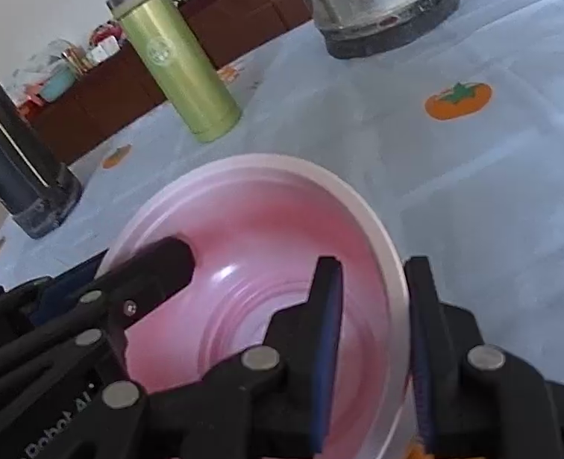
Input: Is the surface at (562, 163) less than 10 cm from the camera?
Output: nope
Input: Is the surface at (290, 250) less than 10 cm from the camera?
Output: nope
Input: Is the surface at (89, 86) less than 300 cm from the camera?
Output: yep
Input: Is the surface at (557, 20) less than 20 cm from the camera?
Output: nope
